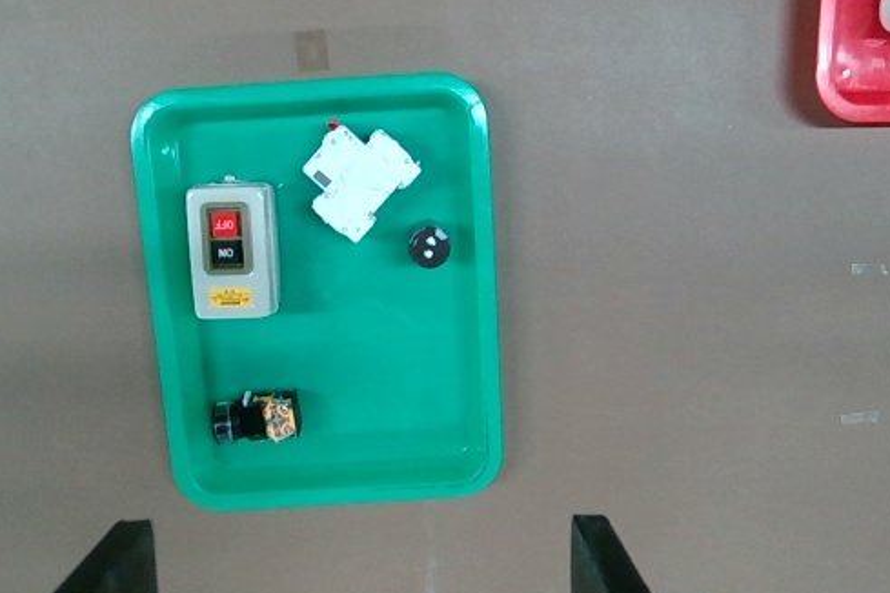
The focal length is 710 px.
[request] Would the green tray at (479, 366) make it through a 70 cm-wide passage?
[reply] Yes.
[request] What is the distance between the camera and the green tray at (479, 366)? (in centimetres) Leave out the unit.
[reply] 54.6
